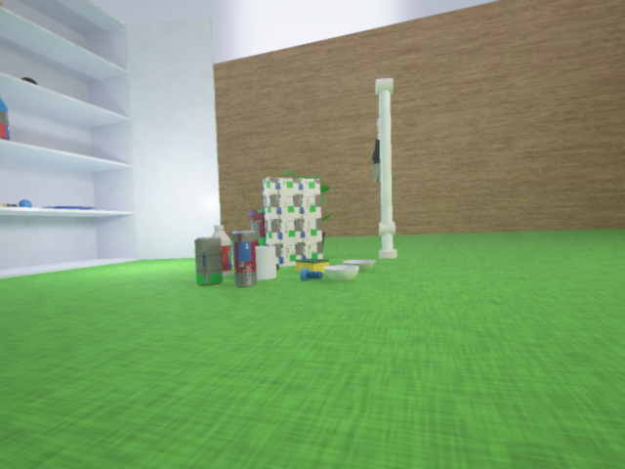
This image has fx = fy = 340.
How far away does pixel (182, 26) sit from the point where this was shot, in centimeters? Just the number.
173.5
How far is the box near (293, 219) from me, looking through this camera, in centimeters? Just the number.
121.2
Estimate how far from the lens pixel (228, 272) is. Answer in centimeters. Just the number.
102.1
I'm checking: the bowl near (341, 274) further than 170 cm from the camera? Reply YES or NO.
NO
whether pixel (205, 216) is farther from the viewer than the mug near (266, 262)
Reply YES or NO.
YES
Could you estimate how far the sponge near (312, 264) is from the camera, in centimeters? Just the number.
97.6
